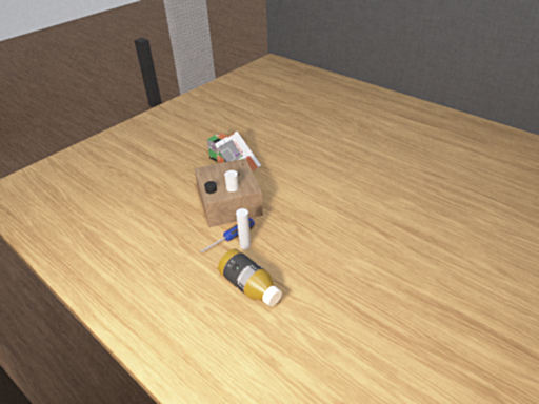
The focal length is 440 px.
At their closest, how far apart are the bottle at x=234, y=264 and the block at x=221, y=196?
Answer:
approximately 11.4 cm
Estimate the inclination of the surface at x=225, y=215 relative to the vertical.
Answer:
approximately 0°
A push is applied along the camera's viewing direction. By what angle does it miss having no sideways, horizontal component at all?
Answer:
approximately 50°
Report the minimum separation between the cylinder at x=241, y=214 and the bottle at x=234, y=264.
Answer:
approximately 3.7 cm
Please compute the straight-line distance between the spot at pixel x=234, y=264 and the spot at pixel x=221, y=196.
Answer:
approximately 17.2 cm
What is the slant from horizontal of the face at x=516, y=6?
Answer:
approximately 90°
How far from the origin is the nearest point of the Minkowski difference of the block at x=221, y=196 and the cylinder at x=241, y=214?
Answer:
approximately 6.1 cm
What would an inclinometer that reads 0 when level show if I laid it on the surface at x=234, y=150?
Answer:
approximately 41°
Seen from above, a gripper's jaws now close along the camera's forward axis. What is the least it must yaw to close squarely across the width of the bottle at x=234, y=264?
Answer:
approximately 46°
